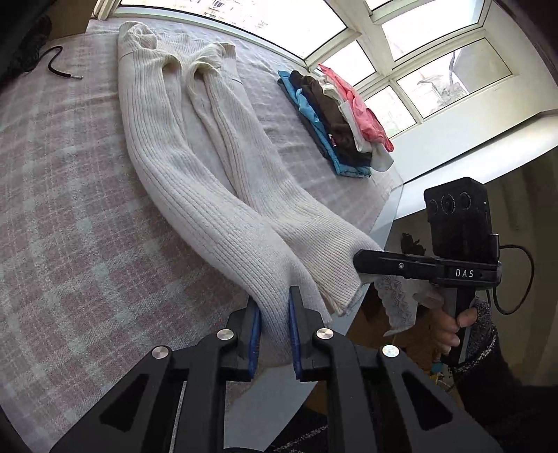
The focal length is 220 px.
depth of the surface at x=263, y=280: 0.111 metres
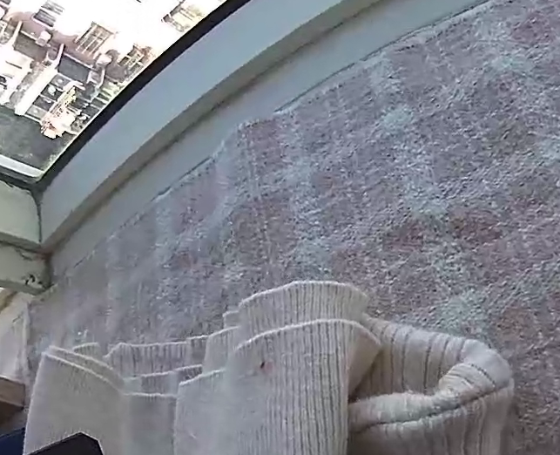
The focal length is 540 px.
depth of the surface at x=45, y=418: 0.214 metres
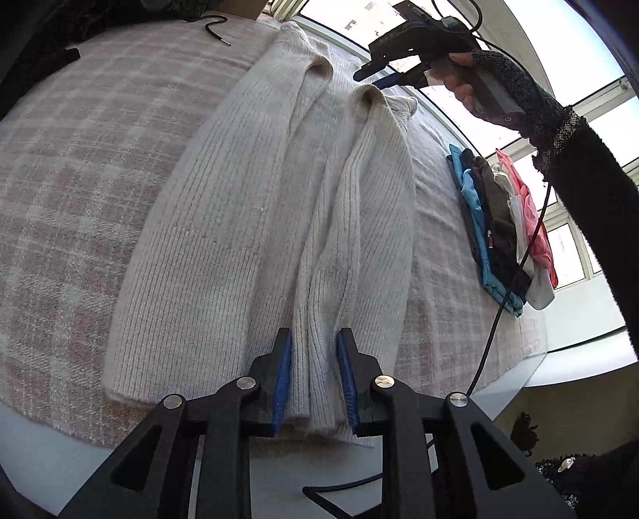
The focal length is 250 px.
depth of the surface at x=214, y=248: 0.108 metres
